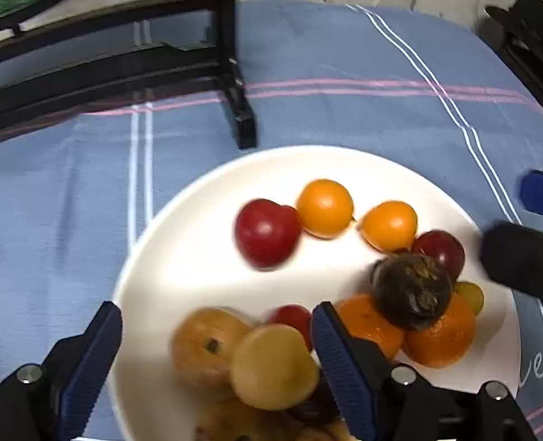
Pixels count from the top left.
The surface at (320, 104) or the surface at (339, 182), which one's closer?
the surface at (339, 182)

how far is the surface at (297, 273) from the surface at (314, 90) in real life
18.5 centimetres

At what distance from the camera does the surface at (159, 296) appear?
18.6 centimetres

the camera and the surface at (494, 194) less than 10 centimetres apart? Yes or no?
no

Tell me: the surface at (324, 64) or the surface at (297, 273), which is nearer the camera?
the surface at (297, 273)

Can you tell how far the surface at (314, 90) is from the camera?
31.4 centimetres

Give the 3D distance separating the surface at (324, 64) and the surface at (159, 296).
28.1 centimetres

